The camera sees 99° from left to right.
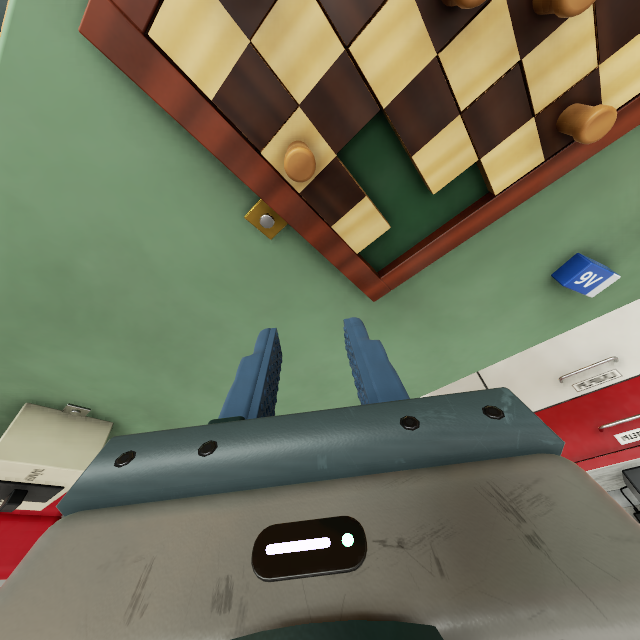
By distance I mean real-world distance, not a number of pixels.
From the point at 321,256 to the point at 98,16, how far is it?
0.156 m

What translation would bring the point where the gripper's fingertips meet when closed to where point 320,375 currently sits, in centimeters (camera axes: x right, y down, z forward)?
(0.5, 5.7, 17.2)

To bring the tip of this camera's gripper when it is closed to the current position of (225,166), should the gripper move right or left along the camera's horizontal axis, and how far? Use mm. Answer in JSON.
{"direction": "left", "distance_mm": 52}

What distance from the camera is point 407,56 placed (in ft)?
0.414

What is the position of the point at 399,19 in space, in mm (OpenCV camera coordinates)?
(34, -129, 118)

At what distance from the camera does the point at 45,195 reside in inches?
6.52

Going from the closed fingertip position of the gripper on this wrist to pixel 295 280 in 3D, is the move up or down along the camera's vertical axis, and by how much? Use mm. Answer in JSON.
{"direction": "up", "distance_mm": 44}

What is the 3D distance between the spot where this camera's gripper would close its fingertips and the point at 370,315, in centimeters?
11.9

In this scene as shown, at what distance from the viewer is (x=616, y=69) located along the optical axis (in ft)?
0.450

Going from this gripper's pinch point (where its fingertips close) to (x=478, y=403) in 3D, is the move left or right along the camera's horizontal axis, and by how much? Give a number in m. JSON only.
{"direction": "right", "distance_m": 0.046}

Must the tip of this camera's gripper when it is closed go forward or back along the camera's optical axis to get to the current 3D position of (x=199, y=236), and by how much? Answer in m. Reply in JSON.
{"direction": "forward", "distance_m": 0.030}

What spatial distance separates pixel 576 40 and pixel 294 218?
6.24 inches

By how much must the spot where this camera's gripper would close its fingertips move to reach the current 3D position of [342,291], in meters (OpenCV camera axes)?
(0.025, -0.036, 0.080)

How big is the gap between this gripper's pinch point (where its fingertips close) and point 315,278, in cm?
8.0

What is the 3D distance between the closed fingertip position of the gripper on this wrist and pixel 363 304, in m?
0.107

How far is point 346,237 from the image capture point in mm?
189

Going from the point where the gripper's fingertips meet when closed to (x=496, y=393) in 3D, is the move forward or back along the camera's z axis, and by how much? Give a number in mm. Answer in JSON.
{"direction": "back", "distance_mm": 90}

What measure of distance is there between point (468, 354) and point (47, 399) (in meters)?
0.497

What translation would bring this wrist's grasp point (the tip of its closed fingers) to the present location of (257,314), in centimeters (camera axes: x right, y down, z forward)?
(-5.3, -1.6, 8.9)

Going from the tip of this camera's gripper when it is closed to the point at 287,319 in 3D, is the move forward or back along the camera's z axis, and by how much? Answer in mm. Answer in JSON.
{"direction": "forward", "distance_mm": 98}
